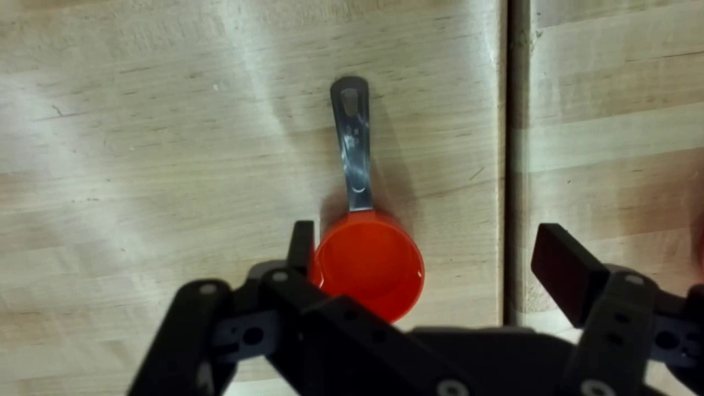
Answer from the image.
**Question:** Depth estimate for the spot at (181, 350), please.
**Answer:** around 8.6 cm

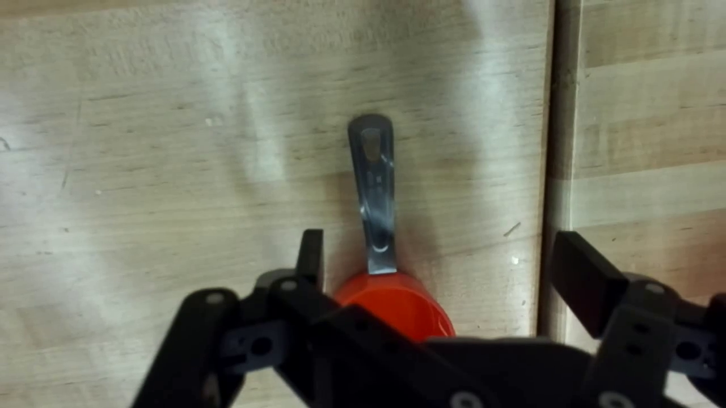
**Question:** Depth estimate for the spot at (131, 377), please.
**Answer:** around 23.0 cm

